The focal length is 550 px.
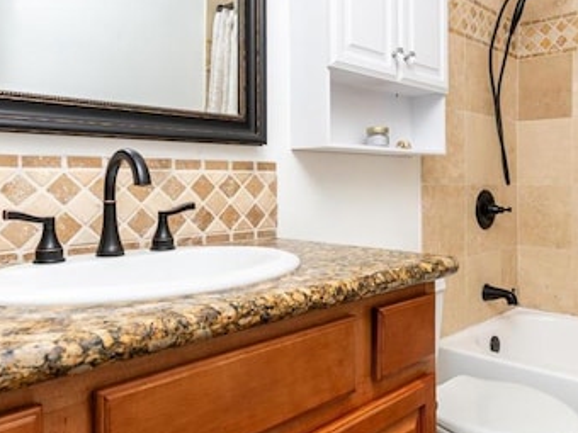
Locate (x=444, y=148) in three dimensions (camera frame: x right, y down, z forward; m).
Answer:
(0.53, -0.23, 1.83)

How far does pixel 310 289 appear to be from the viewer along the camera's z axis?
78cm

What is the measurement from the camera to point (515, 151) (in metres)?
2.44

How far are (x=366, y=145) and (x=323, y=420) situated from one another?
101 centimetres

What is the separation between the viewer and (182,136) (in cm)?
132

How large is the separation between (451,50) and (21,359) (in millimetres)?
1939

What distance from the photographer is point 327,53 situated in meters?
1.45

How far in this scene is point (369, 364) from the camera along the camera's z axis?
36.2 inches

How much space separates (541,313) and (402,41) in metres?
1.43

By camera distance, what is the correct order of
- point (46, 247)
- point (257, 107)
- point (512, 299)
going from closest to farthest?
1. point (46, 247)
2. point (257, 107)
3. point (512, 299)

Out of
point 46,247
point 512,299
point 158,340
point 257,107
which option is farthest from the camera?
point 512,299

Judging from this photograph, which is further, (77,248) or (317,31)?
(317,31)

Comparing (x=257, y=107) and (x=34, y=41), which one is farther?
(x=257, y=107)

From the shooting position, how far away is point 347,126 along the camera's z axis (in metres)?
1.73

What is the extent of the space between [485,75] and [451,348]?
114 centimetres

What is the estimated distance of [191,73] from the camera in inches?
53.5

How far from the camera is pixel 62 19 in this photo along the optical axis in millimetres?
1195

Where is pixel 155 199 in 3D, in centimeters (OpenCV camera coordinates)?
(-28, -3, 128)

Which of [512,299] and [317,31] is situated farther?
[512,299]

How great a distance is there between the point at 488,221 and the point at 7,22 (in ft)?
5.90

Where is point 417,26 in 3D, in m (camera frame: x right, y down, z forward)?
(0.39, -0.57, 1.67)

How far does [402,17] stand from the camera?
1608 mm

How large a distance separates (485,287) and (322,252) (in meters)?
1.33
